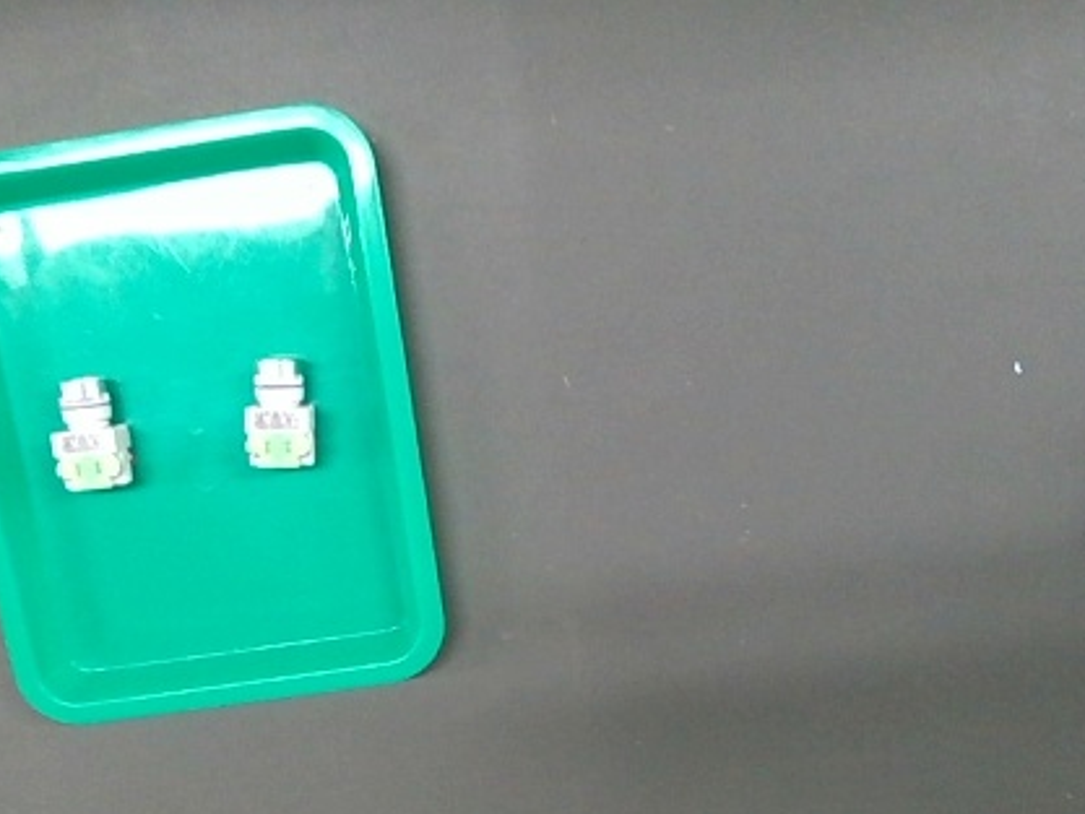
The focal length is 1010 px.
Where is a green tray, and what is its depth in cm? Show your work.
Location: (157, 261)
Opposite edges: (131, 133), (219, 704)
Size in the image = √((219 - 131)² + (704 - 133)²) = 578 px
Actual size ≈ 33.1 cm
Distance = focal length · actual size / size in the image = 1010 · 33.1 / 578 = 57.8 cm
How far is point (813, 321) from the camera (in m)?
0.59
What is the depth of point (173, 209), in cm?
57.8
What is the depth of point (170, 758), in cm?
65.1
